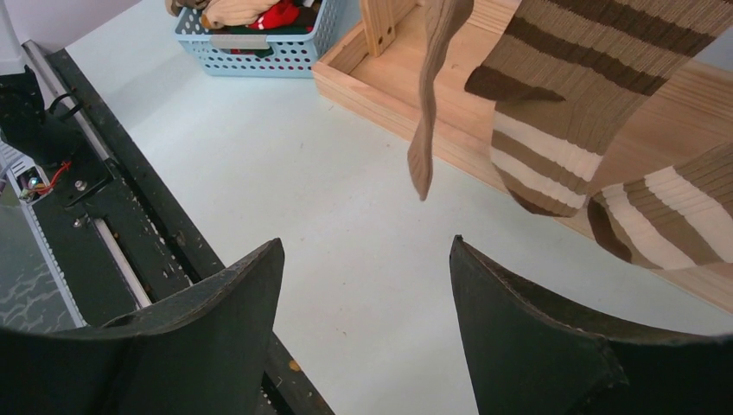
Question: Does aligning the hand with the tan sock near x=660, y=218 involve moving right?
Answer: Yep.

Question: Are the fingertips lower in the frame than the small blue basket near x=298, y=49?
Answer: Yep.

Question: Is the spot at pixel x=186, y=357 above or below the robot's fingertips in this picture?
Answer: Below.

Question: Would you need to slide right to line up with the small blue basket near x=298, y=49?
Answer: Nope.

